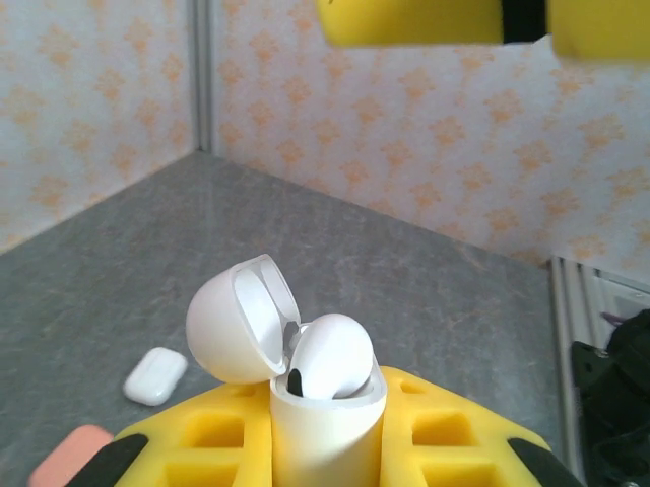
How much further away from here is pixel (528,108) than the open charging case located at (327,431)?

54.3 cm.

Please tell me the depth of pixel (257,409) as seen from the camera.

7.0 cm.

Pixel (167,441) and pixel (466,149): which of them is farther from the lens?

Pixel (466,149).

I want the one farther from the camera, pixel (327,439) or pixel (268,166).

Pixel (268,166).

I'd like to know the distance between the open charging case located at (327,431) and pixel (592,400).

50.7 cm.

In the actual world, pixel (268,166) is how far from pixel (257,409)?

81.0 cm.

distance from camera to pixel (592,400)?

44.2 cm.

